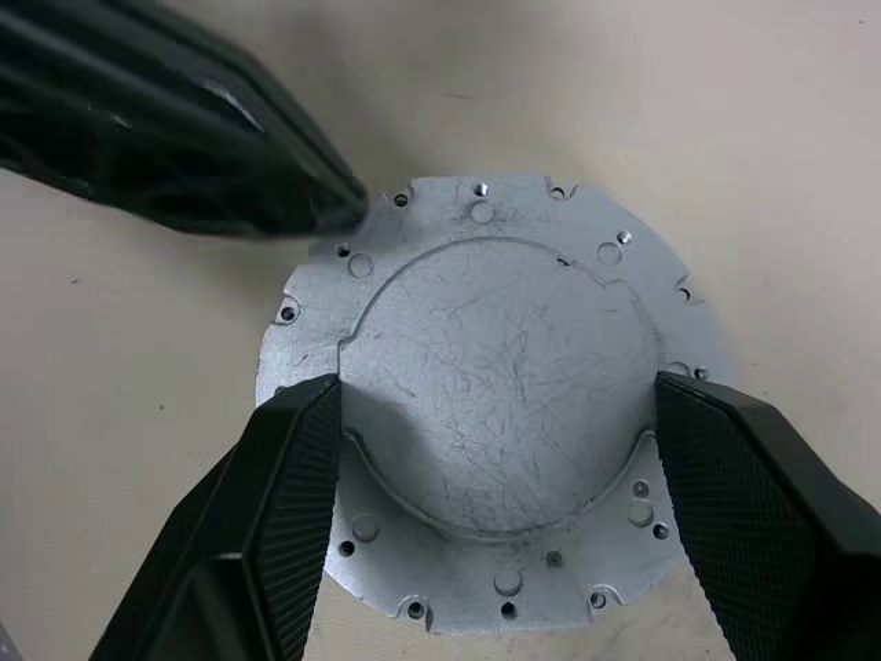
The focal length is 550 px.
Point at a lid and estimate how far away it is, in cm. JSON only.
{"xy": [132, 110], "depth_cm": 6.9}
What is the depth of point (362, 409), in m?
0.095
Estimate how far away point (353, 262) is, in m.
0.101
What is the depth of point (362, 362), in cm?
9.7
